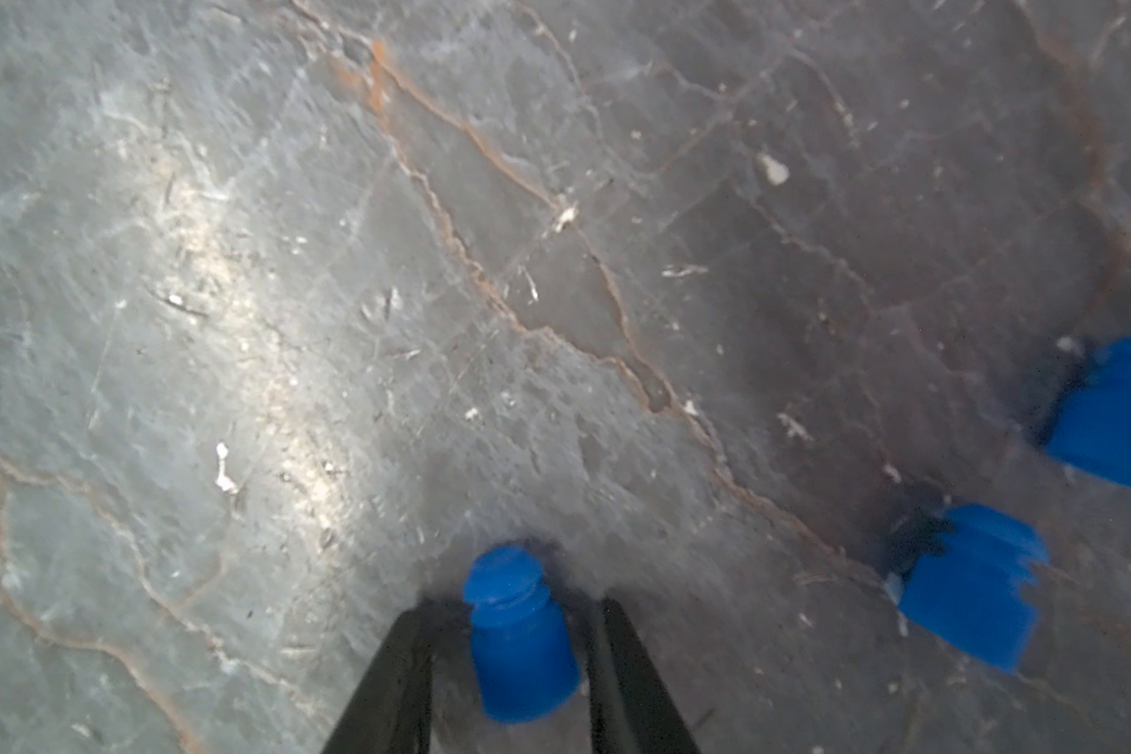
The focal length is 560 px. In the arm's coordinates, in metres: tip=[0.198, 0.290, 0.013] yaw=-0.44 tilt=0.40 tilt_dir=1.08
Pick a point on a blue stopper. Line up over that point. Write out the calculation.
Blue stopper: pixel (519, 647)
Spot straight below the gripper: (506, 655)
Error right in the image ≈ 0.001 m
Error up in the image ≈ 0.004 m
Image right, in the arm's axes = (cos(yaw), sin(yaw)) = (cos(-0.44), sin(-0.44)) = (0.905, -0.426)
Image up, in the arm's axes = (-sin(yaw), cos(yaw)) = (0.426, 0.905)
Move = error right · image right + error up · image up = 0.001 · (0.905, -0.426) + 0.004 · (0.426, 0.905) = (0.003, 0.003) m
Target = tip + move = (0.198, 0.290) + (0.003, 0.003) = (0.201, 0.293) m
Length of the move = √(0.003² + 0.003²) = 0.004 m
Lined up before the move (within 0.02 m)? 0.004 < 0.02, so yes
